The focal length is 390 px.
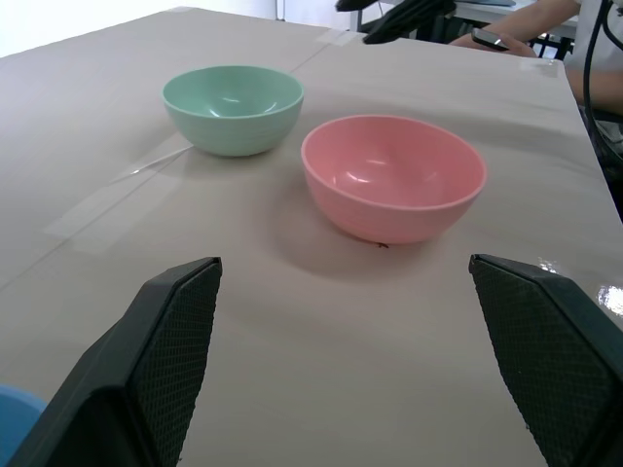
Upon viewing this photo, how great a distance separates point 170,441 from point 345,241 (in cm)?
22.6

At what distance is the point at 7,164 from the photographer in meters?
0.361

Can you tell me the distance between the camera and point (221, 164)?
36.8cm

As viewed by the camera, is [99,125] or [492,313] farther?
[99,125]

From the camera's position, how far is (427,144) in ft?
1.051

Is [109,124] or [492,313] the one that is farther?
[109,124]

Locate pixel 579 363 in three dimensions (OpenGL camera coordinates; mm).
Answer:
(45, -21, -63)

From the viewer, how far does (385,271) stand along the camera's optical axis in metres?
0.263

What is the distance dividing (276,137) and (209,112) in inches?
4.20

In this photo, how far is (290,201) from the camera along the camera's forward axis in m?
0.323

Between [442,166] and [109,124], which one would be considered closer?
[442,166]

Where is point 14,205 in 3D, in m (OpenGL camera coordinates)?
(-0.247, 0.025, -0.315)

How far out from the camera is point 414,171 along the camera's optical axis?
13.00 inches

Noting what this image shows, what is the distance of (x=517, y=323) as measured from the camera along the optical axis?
80 millimetres

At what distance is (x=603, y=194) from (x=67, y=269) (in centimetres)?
45.1

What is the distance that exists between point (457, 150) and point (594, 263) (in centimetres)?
13.0

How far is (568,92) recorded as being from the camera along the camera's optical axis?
21.98 inches

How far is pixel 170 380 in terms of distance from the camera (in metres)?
0.068

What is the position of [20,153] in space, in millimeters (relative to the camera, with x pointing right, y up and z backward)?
(-291, 82, -379)

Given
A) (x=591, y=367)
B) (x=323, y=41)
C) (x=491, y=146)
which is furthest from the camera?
(x=323, y=41)

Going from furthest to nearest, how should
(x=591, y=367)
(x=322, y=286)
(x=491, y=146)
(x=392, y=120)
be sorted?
(x=491, y=146) → (x=392, y=120) → (x=322, y=286) → (x=591, y=367)

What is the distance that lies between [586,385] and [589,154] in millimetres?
445

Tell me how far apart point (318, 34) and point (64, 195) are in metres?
0.599
